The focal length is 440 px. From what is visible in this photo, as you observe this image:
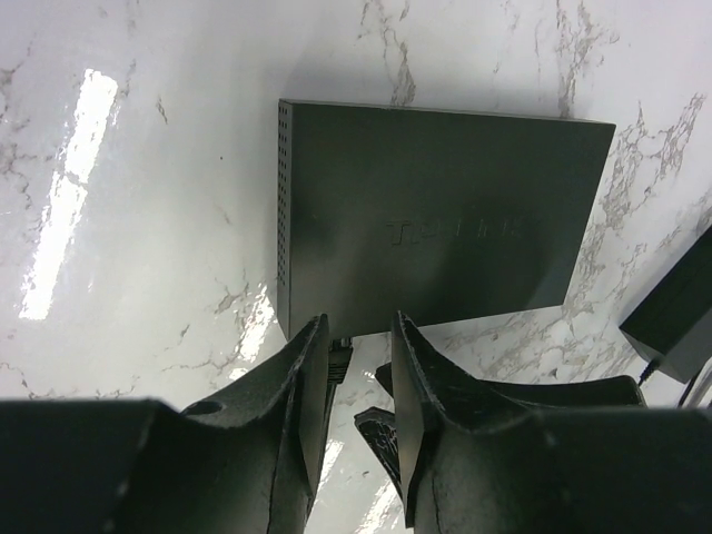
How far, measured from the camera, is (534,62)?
207 millimetres

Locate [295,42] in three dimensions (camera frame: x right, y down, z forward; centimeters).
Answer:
(-2.5, -8.6, 16.4)

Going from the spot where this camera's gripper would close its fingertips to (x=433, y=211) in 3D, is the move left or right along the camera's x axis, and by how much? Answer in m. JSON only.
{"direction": "right", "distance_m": 0.032}

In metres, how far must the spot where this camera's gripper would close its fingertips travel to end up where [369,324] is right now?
0.050

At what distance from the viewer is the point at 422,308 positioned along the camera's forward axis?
8.14 inches

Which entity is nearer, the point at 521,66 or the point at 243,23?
the point at 243,23

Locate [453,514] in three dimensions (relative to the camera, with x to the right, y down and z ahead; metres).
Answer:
(0.013, 0.034, 0.060)

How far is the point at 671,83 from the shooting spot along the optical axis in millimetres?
246

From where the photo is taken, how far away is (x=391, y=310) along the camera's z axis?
200mm

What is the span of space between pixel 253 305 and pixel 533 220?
140 millimetres

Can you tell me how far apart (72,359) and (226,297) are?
6.7cm

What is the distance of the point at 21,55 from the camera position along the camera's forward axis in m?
0.136

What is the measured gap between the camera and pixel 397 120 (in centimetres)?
16.5

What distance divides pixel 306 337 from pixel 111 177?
10.1cm

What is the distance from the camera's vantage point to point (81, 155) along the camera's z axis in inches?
6.01

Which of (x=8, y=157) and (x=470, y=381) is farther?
(x=8, y=157)

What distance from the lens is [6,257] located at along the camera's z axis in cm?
15.6

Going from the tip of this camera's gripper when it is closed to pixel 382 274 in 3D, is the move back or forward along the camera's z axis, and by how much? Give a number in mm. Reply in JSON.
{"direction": "forward", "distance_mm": 41}

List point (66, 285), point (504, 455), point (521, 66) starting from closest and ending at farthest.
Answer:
point (504, 455)
point (66, 285)
point (521, 66)

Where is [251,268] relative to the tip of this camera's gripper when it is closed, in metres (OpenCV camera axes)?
(-0.047, -0.019, 0.045)

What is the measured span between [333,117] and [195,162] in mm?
57

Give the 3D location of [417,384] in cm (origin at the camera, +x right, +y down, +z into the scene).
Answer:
(1.1, 2.3, 8.7)

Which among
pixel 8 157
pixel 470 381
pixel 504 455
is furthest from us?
pixel 8 157

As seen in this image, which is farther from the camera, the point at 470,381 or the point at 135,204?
the point at 135,204

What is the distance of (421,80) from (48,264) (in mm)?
167

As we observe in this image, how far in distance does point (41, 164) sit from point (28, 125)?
0.51 inches

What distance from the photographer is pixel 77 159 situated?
6.01 inches
